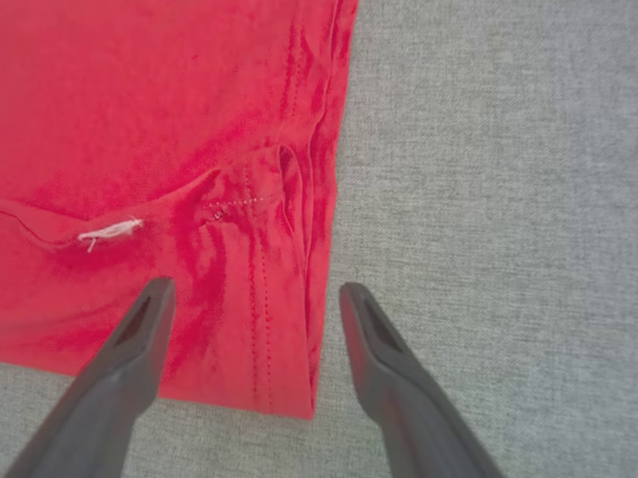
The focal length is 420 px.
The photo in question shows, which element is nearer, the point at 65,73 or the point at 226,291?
the point at 226,291

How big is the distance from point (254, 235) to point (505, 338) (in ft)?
0.283

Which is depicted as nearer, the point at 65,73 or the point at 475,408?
the point at 475,408

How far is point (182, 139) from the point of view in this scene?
6.44 inches

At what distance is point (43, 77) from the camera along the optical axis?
0.177 meters

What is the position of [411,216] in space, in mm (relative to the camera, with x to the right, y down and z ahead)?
(31, -8, 153)

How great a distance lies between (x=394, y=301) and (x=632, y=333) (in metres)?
0.069

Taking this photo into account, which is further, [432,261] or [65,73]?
[65,73]

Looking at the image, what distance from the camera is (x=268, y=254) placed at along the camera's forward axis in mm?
144

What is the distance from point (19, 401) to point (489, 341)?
17.8cm

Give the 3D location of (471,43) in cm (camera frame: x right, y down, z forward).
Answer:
(5.5, -7.2, 16.7)

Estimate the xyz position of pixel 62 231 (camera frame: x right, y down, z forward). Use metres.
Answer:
(-0.099, -0.003, 0.149)

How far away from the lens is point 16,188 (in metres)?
0.165

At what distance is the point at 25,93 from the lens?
17.6 centimetres

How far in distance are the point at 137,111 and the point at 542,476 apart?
0.635 ft

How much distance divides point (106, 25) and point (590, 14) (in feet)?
0.637

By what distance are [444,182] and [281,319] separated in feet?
0.240

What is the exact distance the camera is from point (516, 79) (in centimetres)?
16.3

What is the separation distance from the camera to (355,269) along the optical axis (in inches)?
5.91

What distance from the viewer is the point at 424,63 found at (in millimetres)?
166

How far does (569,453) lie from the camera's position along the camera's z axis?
5.39 inches
